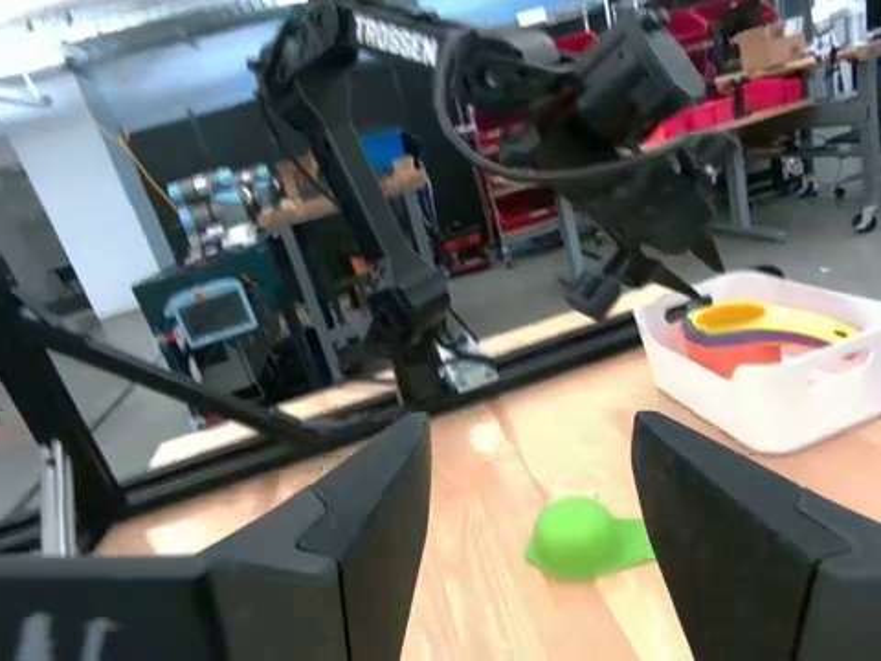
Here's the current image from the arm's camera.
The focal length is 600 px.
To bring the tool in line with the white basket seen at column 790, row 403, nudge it right.
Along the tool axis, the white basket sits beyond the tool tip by 11 in.
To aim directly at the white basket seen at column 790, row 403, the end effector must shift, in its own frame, down.
